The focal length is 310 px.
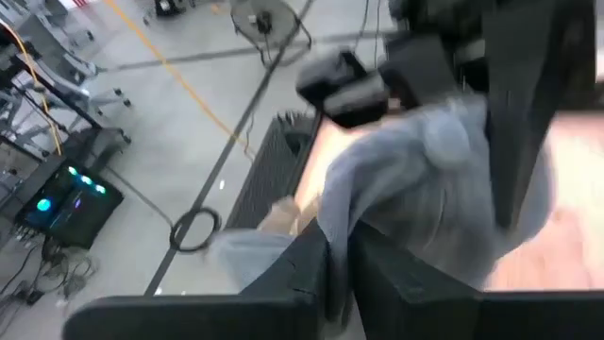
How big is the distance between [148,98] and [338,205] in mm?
3515

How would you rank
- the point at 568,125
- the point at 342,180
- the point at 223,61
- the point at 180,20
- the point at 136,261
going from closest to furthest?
the point at 342,180
the point at 568,125
the point at 136,261
the point at 223,61
the point at 180,20

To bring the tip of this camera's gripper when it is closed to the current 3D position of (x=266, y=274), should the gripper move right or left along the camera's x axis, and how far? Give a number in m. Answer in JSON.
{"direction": "left", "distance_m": 0.018}

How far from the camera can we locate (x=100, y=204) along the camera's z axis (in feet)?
7.087

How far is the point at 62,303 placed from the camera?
1.853 m

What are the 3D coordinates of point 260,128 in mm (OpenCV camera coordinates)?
(-326, -324, 2242)

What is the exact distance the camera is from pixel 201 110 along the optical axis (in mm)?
2657

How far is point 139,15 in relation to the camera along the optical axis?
4.912 meters

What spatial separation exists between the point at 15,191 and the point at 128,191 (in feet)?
2.072

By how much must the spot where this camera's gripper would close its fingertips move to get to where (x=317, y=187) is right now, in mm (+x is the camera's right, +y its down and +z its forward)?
(18, 12, 556)

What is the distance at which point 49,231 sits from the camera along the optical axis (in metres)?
1.913

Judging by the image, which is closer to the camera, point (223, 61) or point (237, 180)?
point (237, 180)

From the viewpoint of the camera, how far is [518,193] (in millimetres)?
110

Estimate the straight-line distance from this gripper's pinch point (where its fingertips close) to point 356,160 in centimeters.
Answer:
2.7

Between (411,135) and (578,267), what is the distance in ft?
1.642

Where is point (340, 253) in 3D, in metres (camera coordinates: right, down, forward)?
(0.010, 0.022, 0.085)

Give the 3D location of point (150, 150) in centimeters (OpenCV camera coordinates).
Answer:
(-128.9, -18.9, 254.7)

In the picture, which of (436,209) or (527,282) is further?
(527,282)

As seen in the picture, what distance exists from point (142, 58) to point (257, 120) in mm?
2479

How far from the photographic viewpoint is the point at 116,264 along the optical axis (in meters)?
1.899

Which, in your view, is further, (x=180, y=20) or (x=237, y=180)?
(x=180, y=20)

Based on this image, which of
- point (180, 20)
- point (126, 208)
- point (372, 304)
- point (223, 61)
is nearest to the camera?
point (372, 304)

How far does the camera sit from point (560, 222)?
471mm

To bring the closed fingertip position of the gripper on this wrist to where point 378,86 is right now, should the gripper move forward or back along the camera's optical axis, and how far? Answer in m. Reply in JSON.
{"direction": "forward", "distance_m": 0.065}

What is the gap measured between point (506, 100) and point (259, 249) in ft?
0.374

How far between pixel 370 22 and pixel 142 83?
98.38 inches

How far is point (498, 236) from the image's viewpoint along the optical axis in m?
0.116
